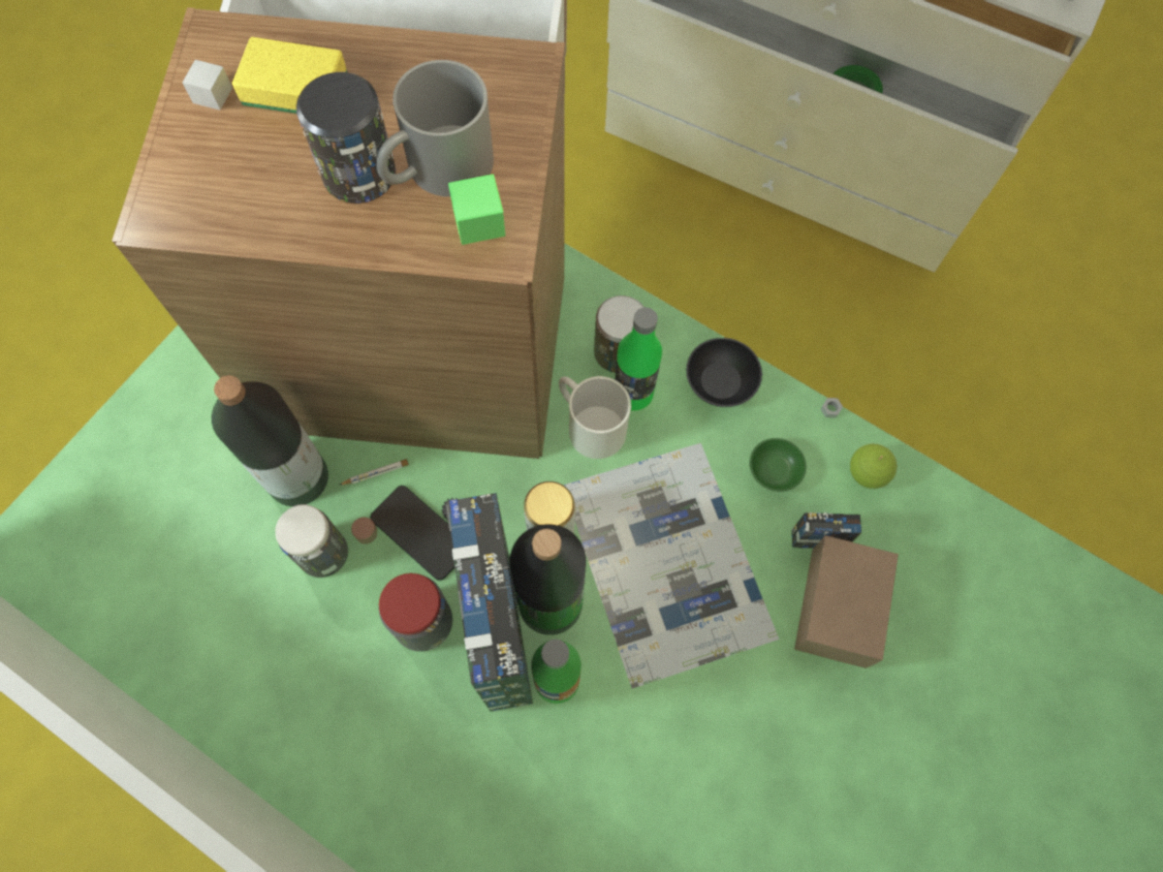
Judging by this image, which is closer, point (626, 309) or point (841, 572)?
point (841, 572)

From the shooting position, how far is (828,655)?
4.246 feet

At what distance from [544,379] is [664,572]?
316 millimetres

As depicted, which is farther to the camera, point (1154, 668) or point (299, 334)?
point (1154, 668)

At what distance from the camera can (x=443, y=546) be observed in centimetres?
135.1

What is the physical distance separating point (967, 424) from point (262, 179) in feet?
5.943

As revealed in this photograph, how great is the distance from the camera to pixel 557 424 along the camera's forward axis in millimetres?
1429

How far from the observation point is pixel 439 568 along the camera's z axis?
52.77 inches

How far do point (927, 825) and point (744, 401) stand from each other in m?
0.601

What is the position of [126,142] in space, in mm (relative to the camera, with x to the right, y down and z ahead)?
(-1181, -761, 2551)

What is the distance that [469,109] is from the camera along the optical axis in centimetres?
98.0

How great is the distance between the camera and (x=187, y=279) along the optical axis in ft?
3.312

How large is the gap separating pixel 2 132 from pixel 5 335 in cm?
60.5

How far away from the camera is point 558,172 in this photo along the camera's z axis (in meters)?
1.163

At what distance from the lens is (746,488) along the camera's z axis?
1398 mm

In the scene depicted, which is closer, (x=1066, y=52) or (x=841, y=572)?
(x=841, y=572)

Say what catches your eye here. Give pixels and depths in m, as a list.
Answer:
- mug (597, 414): 1.431 m
- box (823, 527): 1.290 m

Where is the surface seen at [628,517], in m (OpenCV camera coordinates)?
(0.066, 0.115, 1.379)
